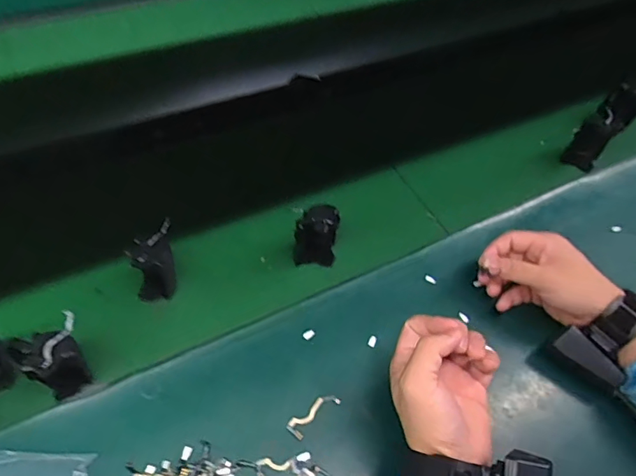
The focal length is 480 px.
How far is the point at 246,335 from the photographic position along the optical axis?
48.0 centimetres

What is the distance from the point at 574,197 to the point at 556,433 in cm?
28.7

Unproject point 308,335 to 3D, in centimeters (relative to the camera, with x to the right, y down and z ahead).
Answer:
(-0.9, 9.9, 48.7)

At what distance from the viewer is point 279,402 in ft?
1.470

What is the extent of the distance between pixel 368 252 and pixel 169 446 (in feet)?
0.924

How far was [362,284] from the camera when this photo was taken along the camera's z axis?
1.743 ft

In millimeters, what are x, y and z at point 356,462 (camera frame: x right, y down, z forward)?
(34, 198, 423)

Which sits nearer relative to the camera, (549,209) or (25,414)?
(25,414)

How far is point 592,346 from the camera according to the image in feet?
1.541

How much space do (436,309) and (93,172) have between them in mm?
487

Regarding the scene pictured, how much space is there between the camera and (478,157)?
63.9 centimetres

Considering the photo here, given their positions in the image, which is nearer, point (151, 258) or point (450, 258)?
point (151, 258)

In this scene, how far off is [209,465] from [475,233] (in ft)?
1.228

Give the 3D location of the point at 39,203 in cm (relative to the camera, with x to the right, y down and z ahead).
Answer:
(-37.7, -4.6, 65.1)

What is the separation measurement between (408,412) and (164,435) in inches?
8.48

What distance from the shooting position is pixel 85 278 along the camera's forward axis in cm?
51.5

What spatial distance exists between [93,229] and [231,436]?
0.406 metres

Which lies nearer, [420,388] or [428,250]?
[420,388]

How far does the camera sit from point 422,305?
0.522 meters

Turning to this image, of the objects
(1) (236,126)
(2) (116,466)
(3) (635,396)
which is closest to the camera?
(2) (116,466)

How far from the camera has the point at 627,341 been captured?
45.4 cm

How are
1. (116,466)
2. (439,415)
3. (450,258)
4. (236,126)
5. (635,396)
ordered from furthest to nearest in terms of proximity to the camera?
1. (236,126)
2. (450,258)
3. (635,396)
4. (116,466)
5. (439,415)

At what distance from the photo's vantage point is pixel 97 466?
40.0 centimetres
